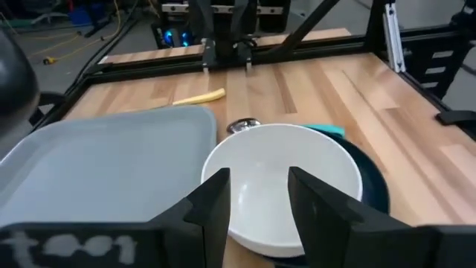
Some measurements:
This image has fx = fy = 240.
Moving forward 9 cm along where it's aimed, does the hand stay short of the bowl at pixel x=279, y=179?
Yes.
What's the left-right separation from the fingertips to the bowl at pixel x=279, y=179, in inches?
Right: 1.5 in.
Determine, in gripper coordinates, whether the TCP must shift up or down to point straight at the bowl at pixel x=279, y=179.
Down.
